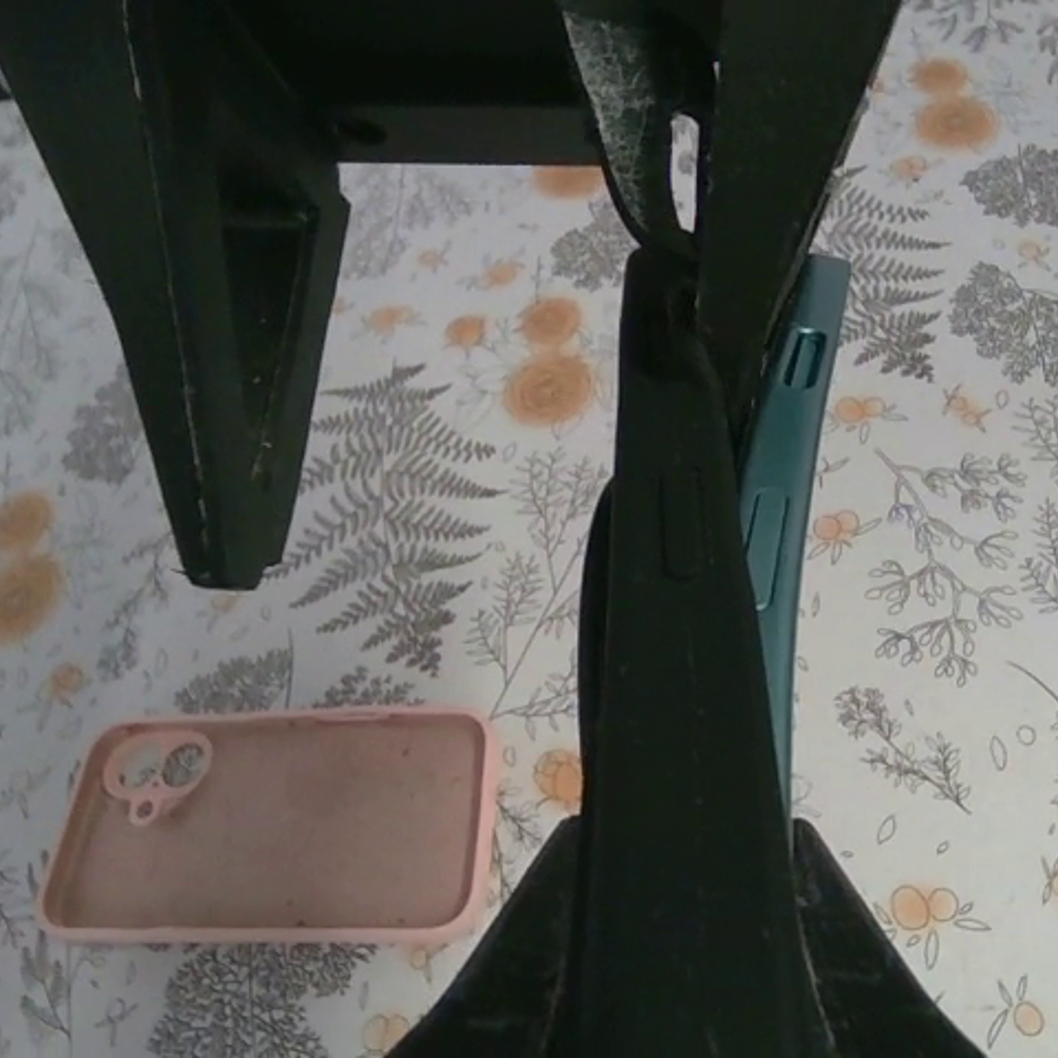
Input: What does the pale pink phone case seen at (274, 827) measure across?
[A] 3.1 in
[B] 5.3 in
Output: A
